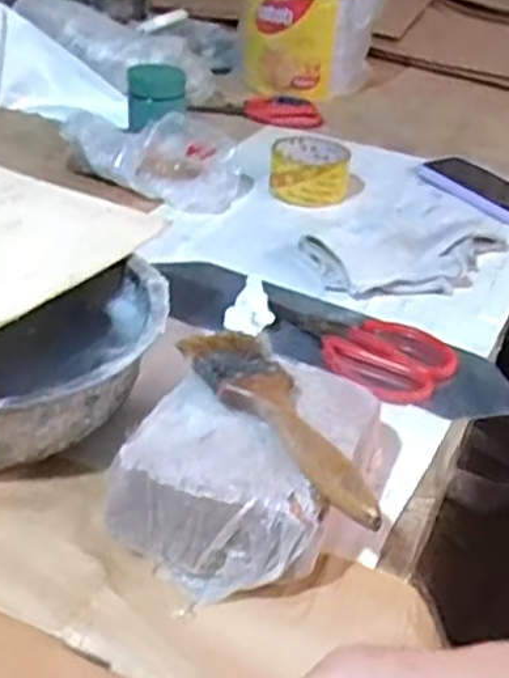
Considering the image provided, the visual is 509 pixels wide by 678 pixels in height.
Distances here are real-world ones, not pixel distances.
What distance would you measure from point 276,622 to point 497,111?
1.096 m

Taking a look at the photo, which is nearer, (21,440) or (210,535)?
(210,535)

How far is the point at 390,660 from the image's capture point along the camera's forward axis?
30.0 centimetres

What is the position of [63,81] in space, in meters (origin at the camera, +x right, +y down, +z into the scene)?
(-0.249, -0.335, 1.096)

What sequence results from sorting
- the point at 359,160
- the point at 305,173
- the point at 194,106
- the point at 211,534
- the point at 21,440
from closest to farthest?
the point at 211,534
the point at 21,440
the point at 305,173
the point at 359,160
the point at 194,106

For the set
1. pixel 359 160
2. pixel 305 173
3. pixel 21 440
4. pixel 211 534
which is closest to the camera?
pixel 211 534

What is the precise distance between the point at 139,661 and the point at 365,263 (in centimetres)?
43.6

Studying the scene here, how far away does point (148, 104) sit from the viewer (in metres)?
0.942

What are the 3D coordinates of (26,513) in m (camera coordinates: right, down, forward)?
(-0.126, 0.097, 0.455)

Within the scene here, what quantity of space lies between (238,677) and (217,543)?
2.51 inches

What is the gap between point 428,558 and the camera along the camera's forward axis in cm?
138.8

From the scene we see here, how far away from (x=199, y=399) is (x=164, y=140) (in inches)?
18.38

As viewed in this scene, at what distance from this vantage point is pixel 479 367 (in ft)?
2.073

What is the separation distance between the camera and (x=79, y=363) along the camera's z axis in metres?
0.512

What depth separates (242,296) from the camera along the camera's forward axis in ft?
2.158

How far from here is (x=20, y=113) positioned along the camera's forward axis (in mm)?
1067

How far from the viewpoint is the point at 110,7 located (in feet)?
4.542

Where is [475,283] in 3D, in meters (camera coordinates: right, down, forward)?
(0.206, -0.052, 0.748)

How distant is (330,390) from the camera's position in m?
0.498

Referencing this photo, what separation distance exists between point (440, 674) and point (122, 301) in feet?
1.151

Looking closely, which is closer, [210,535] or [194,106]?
[210,535]

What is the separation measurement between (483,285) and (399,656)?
50.7cm

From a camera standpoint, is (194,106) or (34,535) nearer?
(34,535)
